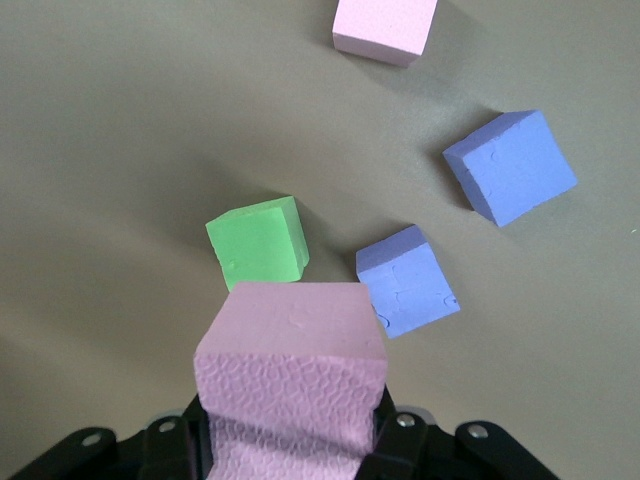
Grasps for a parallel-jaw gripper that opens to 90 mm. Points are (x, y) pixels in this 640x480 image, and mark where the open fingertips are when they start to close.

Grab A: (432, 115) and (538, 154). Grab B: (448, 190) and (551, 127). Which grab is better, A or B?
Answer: B

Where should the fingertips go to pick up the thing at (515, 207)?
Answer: [[480, 223], [529, 109]]

